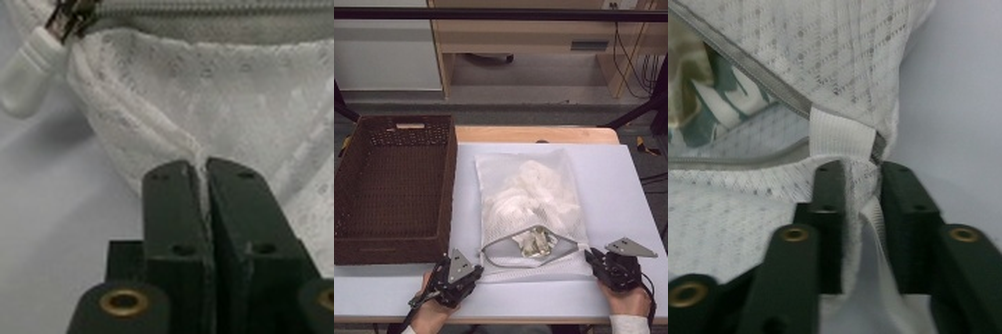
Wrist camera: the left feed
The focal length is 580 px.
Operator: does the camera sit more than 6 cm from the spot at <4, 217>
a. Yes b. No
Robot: a.
